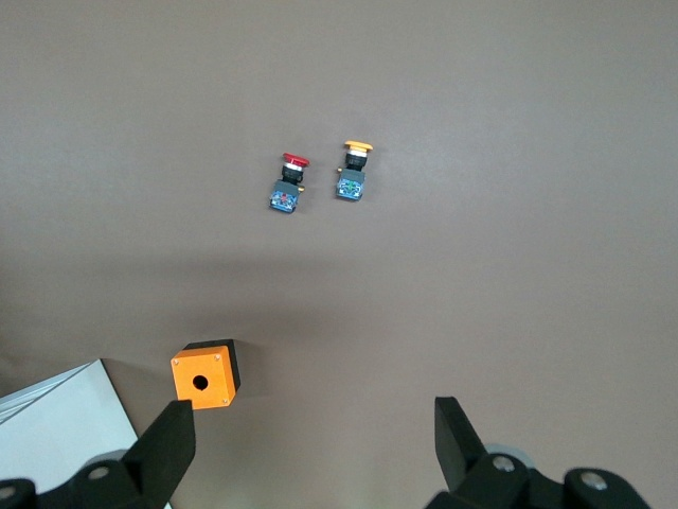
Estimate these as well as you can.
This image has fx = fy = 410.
Quick one: lateral offset from the jaws to the red-capped button at (290, 158)? Give it in mm. Answer: My estimate is 54 mm to the left.
Along the gripper's pointing direction, how far is the fingertip plane from the red-capped button at (290, 158)? Give it in mm. Answer: I'd say 415 mm.
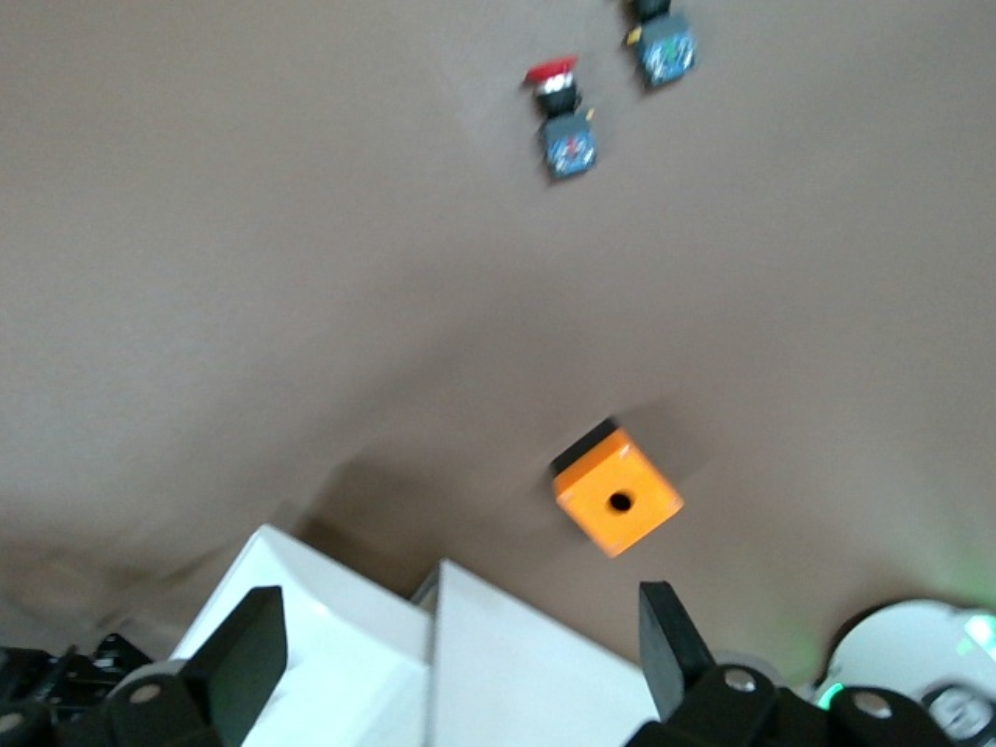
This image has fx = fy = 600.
Quick one: lateral offset from the jaws to the orange box at (610, 489)? Give it in mm. Answer: My estimate is 102 mm to the right.
Along the gripper's pointing direction, how far is the fingertip plane from the orange box at (610, 489)? Give it in mm. Answer: I'd say 318 mm.
